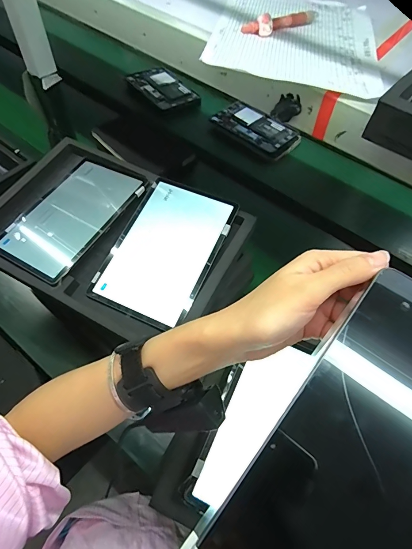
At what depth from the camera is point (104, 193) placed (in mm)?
656

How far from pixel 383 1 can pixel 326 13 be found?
0.471 feet

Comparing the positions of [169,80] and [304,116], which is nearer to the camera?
[304,116]

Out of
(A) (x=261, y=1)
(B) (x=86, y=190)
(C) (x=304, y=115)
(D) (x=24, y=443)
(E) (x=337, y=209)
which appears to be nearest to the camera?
(D) (x=24, y=443)

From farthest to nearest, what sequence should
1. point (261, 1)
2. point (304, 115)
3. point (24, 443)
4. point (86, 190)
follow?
point (86, 190)
point (261, 1)
point (304, 115)
point (24, 443)

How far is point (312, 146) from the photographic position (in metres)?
1.122

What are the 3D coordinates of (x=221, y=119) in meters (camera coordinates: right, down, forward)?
(0.052, -0.532, 1.138)

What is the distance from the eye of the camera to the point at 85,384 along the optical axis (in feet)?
0.908

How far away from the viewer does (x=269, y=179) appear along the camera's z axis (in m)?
1.187

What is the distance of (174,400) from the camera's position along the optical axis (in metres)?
0.269

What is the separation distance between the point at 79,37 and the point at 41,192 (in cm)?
99.7

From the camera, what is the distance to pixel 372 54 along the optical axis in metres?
0.437

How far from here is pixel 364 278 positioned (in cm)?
20.9

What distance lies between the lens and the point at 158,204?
597 millimetres

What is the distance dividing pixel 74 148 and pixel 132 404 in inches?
23.45

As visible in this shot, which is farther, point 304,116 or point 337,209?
point 337,209

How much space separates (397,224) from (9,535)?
1180mm

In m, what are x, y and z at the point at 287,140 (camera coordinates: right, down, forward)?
(0.268, -0.439, 1.088)

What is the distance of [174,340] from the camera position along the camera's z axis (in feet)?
0.774

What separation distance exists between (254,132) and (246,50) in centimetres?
73.5

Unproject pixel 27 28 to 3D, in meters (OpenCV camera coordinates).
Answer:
(-0.325, -0.448, 0.608)

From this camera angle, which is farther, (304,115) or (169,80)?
(169,80)

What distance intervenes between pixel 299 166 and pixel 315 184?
8.7 centimetres
